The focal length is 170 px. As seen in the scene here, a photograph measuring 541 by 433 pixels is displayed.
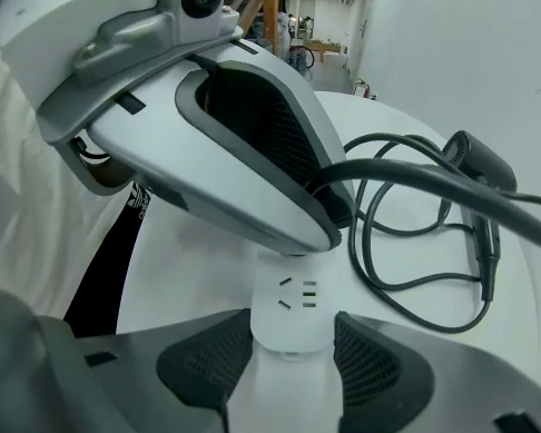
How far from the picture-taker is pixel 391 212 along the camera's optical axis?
0.147m

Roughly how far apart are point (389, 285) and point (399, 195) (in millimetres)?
109

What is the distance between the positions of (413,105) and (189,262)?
933 mm

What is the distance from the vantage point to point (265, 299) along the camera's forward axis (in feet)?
0.247

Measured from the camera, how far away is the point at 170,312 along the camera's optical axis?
4.95 inches

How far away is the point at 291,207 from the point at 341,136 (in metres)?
0.213

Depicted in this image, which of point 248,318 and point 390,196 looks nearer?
point 248,318

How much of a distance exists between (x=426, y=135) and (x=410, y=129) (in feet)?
0.125

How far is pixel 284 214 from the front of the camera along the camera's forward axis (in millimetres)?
68

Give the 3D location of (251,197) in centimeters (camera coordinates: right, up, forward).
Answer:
(-0.7, 0.7, 6.3)

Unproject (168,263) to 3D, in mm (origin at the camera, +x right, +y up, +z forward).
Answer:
(-100, -43, 150)

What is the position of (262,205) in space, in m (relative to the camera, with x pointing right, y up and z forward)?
(-0.003, 0.004, 0.064)

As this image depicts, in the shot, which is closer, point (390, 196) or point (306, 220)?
point (306, 220)

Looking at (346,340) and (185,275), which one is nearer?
(346,340)

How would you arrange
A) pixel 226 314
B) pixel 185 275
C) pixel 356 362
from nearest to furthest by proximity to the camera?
1. pixel 356 362
2. pixel 226 314
3. pixel 185 275

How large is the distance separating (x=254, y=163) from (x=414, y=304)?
16.1cm

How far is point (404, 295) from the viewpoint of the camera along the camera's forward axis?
10.4 centimetres

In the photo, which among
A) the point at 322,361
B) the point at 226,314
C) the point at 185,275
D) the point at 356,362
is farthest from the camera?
the point at 185,275

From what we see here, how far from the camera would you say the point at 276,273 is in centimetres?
10.3

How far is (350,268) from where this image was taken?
12.5 cm

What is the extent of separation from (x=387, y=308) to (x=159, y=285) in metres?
0.203

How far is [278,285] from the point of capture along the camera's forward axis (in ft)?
0.325

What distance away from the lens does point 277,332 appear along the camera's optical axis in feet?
0.218
